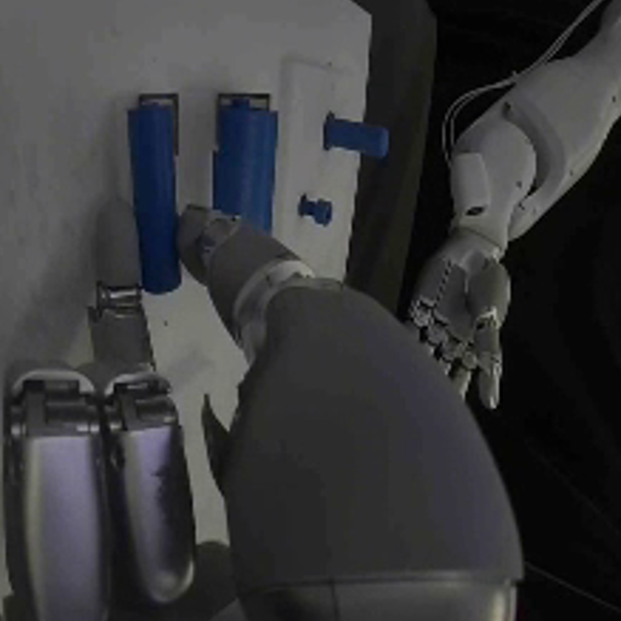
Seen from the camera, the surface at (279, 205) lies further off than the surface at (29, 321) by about 116 millimetres.
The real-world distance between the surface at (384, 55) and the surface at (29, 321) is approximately 366 millimetres.
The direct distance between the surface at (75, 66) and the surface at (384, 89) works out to 333 millimetres.
